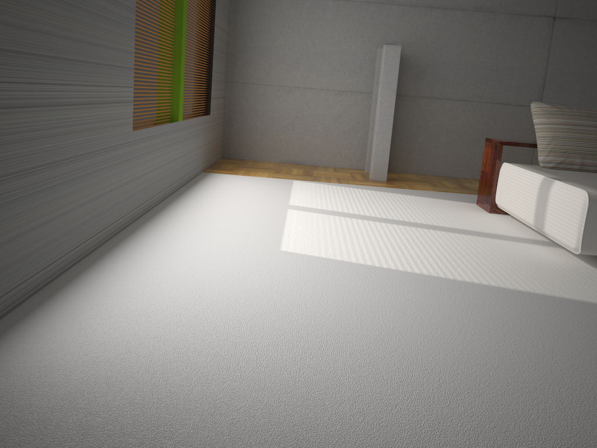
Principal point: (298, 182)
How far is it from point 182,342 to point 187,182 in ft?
11.2

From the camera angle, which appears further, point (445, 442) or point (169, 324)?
point (169, 324)

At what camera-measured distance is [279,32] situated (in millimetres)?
7157

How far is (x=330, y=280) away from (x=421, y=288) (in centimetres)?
51

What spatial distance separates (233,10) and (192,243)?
4691mm

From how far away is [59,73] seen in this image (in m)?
2.44

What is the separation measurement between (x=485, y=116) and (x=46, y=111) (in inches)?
246

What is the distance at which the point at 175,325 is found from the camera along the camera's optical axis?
86.3 inches

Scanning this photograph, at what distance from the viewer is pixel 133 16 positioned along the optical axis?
3.37 meters

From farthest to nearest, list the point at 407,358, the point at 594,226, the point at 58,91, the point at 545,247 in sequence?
1. the point at 545,247
2. the point at 594,226
3. the point at 58,91
4. the point at 407,358

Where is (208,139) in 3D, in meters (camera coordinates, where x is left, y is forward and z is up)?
(1.10, 6.31, 0.53)

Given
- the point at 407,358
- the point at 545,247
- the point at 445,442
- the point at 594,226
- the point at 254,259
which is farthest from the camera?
the point at 545,247

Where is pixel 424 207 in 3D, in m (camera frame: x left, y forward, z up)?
(-1.25, 5.11, -0.24)

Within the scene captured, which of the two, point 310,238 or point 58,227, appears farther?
point 310,238

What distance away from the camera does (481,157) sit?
7393 mm

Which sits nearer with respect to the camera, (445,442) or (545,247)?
(445,442)

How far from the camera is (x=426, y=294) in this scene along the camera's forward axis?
109 inches

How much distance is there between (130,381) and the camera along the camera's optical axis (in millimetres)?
1760

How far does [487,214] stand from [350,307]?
2.94 m

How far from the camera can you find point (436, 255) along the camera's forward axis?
3527 millimetres

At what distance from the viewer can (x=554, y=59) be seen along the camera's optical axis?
714 centimetres

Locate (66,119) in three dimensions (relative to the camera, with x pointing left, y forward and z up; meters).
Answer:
(1.15, 2.55, 0.31)

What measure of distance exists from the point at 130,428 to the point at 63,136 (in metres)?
1.54
